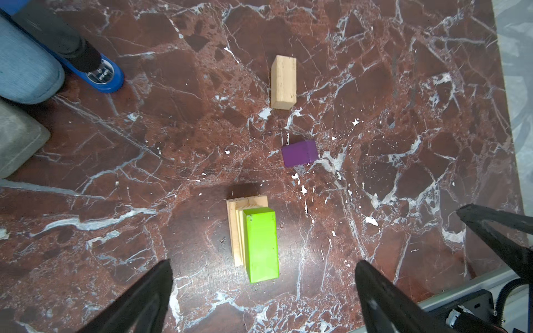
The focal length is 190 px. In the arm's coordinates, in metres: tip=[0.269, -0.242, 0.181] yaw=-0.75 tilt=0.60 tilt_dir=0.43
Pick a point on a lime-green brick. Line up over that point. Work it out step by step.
Lime-green brick: pixel (259, 217)
Going straight down, the gripper lands at: (234, 221)
Offset right in the picture ≈ 0.019 m
Offset up in the picture ≈ 0.011 m
Picture right, in the arm's axes = (cos(yaw), sin(yaw)) = (cos(-0.75), sin(-0.75)) = (0.732, -0.682)
Picture up, in the arm's axes = (-sin(yaw), cos(yaw)) = (0.682, 0.732)
Move = offset right × picture right + offset up × picture up = 0.019 × (0.732, -0.682) + 0.011 × (0.682, 0.732) = (0.021, -0.005) m
New position = tip + move = (0.269, -0.242) + (0.021, -0.005) = (0.290, -0.247) m
Distance to move = √(0.021² + (-0.005)²) = 0.022 m
Lined up before the move (within 0.02 m)? 0.022 ≥ 0.02, so no
